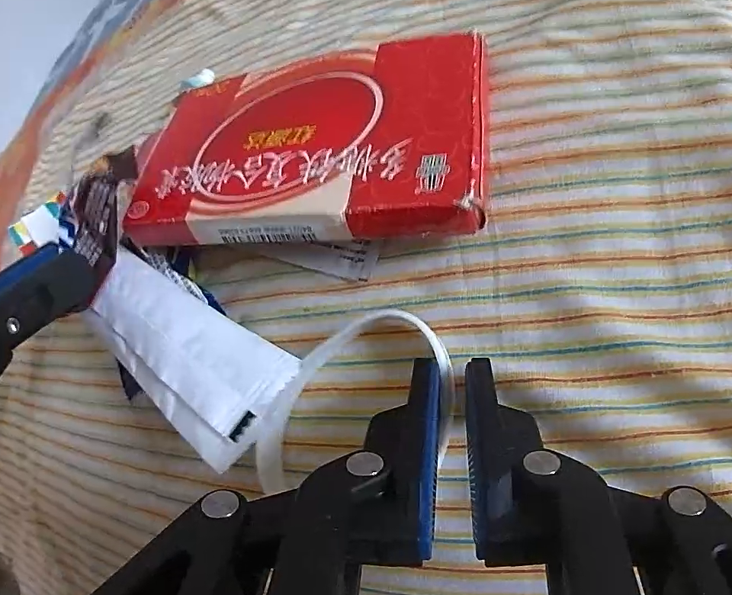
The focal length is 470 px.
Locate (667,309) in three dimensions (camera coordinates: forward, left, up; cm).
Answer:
(10.8, -8.1, -0.5)

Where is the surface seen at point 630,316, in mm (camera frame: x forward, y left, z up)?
(113, -71, -6)

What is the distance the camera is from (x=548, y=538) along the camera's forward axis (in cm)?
6.4

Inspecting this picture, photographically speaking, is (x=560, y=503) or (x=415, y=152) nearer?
(x=560, y=503)

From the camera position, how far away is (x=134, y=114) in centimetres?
29.1

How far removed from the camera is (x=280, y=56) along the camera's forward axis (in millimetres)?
224

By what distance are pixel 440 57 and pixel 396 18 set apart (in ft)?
0.230

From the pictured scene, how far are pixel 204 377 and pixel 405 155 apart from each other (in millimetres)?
90

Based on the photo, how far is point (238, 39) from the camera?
256 mm

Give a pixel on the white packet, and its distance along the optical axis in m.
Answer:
[187, 348], 0.143 m

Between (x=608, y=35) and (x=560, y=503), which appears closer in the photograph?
(x=560, y=503)

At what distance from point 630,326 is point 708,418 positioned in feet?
0.112

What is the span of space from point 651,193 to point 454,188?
0.061 m

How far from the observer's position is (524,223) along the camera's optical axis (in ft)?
0.445

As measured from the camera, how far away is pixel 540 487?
0.070 m

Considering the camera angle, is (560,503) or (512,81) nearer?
(560,503)

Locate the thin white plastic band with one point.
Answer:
[445, 365]

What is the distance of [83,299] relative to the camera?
152mm

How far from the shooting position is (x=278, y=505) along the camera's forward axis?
0.078 meters

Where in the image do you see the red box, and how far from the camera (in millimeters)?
(325,149), 144 millimeters
